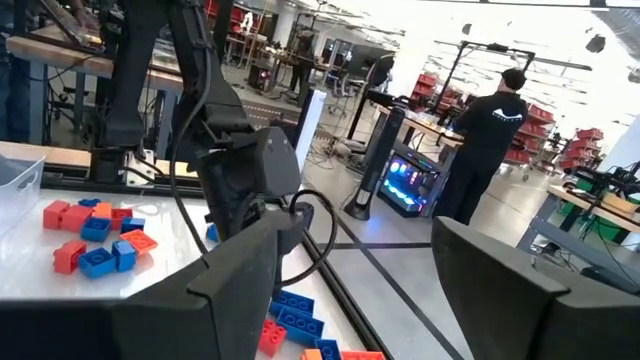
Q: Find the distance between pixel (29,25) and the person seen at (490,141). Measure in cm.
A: 297.0 centimetres
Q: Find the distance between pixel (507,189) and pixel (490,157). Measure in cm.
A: 218.9 centimetres
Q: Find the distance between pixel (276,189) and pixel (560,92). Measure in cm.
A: 506.9 centimetres
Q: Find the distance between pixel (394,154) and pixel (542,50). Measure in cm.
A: 258.2 centimetres
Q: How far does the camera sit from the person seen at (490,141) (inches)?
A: 102.2 inches
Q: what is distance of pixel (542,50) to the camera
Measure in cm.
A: 416.2 centimetres
